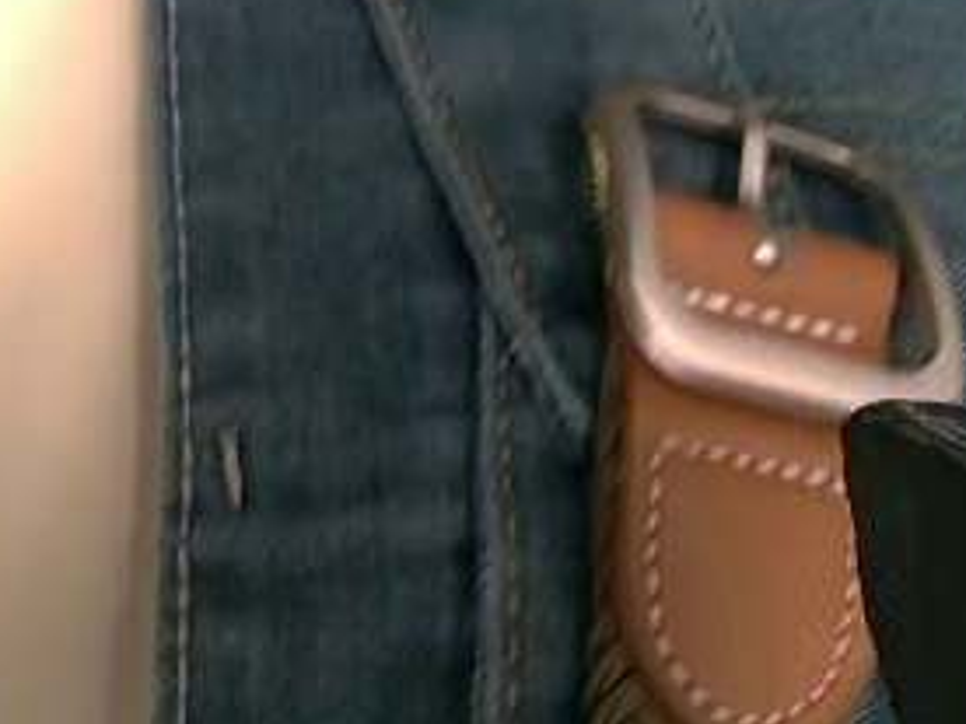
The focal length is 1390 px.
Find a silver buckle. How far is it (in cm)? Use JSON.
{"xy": [708, 358], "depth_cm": 13.4}
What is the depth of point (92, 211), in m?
0.158
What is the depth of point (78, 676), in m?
0.138
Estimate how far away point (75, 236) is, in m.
0.156
